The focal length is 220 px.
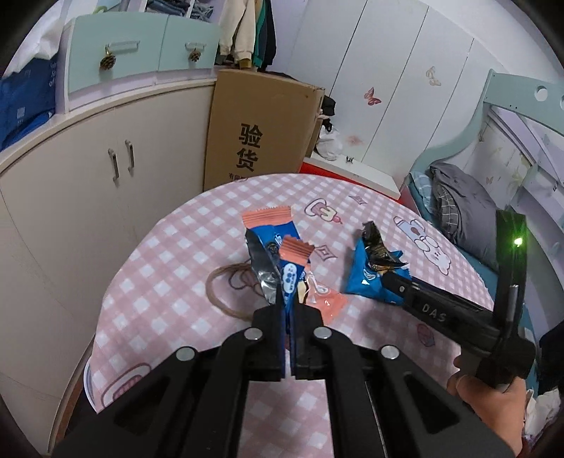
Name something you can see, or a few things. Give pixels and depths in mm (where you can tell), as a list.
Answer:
- round table [183, 242]: 199 mm
- grey blanket [465, 208]: 871 mm
- curved cream cabinet [71, 197]
- bed [511, 95]
- tall cardboard box [261, 127]: 833 mm

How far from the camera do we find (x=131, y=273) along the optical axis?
0.515 feet

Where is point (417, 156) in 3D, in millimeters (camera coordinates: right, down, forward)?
(1007, -595, 1329)

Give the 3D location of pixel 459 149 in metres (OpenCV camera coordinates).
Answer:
(1.339, -0.651, 1.140)

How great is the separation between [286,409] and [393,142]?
1.66m

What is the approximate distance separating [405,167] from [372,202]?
139.0cm

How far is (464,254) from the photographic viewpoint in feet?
2.93

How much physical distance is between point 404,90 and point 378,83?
7.46 inches

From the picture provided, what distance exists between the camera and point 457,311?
114mm

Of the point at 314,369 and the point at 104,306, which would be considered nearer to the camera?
the point at 314,369

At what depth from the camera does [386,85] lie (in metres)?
1.08

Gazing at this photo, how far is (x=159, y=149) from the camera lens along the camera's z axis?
64.9 centimetres

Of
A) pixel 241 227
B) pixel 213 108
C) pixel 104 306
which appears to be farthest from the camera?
pixel 213 108

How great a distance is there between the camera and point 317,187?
0.34 meters

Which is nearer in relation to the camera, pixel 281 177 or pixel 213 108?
pixel 281 177

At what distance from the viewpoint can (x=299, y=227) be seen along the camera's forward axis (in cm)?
26.0

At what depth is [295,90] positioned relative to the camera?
70.2 centimetres

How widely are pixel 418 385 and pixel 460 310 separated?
11.1cm
